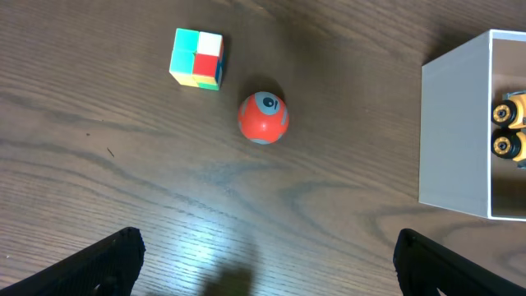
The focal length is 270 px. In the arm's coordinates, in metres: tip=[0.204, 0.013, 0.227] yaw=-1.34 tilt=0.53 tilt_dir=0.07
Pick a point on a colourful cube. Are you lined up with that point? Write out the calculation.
Colourful cube: at (198, 58)
Spot straight below the gripper: (245, 188)
Error right in the image ≈ -0.055 m
Error up in the image ≈ 0.142 m
Image right, in the arm's axes = (cos(yaw), sin(yaw)) = (cos(-1.34), sin(-1.34)) = (0.229, -0.973)
Image up, in the arm's axes = (-sin(yaw), cos(yaw)) = (0.973, 0.229)
Move = error right × image right + error up × image up = -0.055 × (0.229, -0.973) + 0.142 × (0.973, 0.229) = (0.126, 0.086) m
New position = tip + move = (0.204, 0.013) + (0.126, 0.086) = (0.330, 0.099) m
Distance to move = √(0.126² + 0.086²) = 0.153 m
Lined up (within 0.02 m)? 0.153 ≥ 0.02, so no
